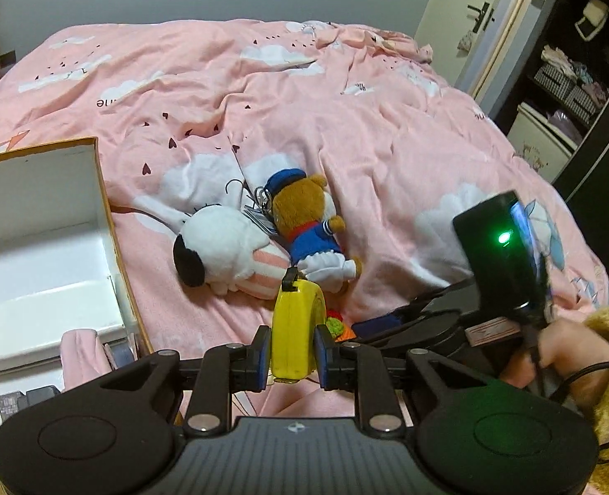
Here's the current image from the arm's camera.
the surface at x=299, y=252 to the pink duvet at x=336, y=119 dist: 20 centimetres.
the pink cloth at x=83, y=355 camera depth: 15 centimetres.
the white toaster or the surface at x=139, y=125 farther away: Not found.
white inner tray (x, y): x=46, y=313
